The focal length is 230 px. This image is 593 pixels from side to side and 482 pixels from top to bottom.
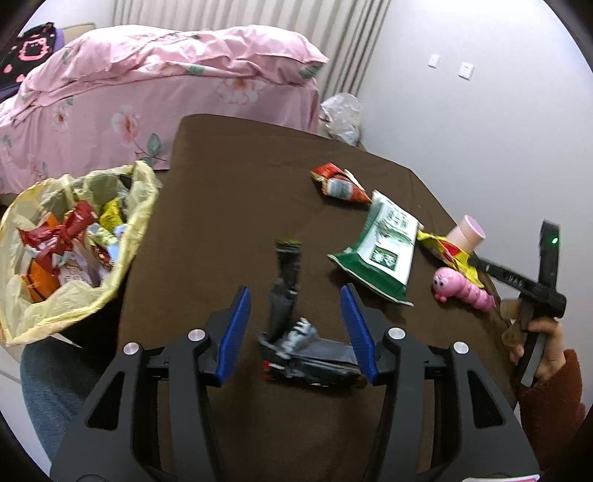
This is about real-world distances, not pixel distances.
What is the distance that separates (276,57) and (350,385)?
52.9cm

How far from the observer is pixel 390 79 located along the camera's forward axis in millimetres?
1324

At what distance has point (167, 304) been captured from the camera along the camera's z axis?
0.131 meters

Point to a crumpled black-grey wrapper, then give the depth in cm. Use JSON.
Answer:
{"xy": [296, 334], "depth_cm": 12.6}

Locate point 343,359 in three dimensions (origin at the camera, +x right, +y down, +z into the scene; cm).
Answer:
(3.1, 7.7, 12.6)

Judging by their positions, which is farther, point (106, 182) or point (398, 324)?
point (106, 182)

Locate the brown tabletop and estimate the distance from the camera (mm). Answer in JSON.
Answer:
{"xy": [229, 193], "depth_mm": 228}

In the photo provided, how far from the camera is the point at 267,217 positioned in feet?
0.731

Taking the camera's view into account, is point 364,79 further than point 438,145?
Yes

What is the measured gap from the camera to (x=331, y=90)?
1904 millimetres

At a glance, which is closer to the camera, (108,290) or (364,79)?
(108,290)

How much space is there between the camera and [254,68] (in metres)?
0.387

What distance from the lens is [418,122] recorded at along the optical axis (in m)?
1.078

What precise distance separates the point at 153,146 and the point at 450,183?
3.851 feet

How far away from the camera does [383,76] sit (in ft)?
4.651

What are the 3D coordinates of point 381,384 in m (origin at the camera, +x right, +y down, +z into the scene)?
(0.030, 0.051, 0.062)

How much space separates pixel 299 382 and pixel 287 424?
30mm

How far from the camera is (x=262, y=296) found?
6.40 inches

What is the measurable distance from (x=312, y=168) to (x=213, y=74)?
32.6cm
